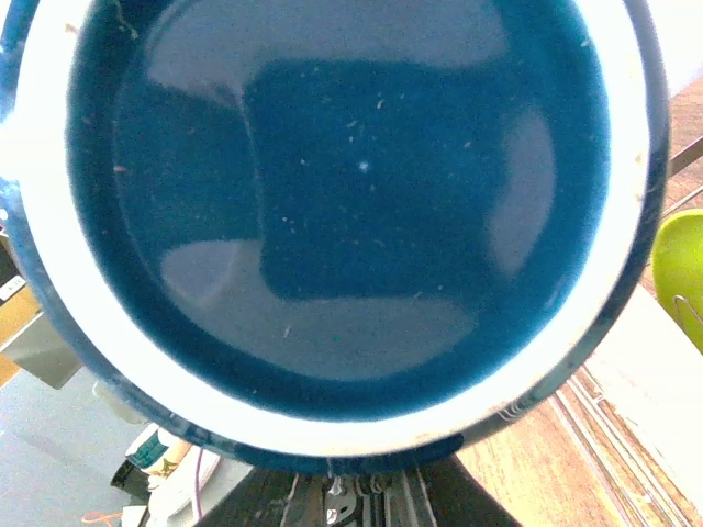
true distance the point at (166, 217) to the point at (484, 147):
0.05m
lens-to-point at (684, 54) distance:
0.63m
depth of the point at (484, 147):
0.06m
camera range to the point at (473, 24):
0.06m
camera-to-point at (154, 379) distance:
0.05m
